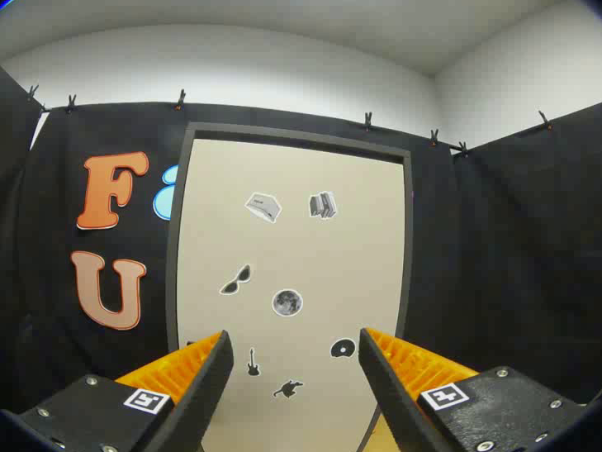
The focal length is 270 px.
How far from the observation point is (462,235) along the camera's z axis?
3.468 ft

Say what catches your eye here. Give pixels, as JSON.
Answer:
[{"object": "shoe cabinet", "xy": [290, 293]}]

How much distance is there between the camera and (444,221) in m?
1.108

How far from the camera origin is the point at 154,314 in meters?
0.681

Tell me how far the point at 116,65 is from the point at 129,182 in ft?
4.496

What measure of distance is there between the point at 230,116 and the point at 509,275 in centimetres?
125.9

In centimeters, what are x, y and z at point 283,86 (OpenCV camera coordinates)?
(-10.3, -97.7, 145.0)

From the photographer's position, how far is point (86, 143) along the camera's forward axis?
28.90 inches

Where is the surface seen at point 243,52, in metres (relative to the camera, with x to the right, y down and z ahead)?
(-0.385, -1.334, 1.434)

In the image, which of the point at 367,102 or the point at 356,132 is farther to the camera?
the point at 367,102

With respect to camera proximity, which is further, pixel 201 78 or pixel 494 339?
pixel 201 78

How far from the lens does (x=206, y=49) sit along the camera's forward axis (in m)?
1.374

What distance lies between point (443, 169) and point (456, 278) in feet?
1.940

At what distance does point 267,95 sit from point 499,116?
139.2 cm

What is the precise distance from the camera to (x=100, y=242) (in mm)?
681

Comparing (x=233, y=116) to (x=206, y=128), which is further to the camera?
(x=233, y=116)

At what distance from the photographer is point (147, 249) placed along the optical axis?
0.713 m

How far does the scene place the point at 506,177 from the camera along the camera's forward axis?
86.5 cm
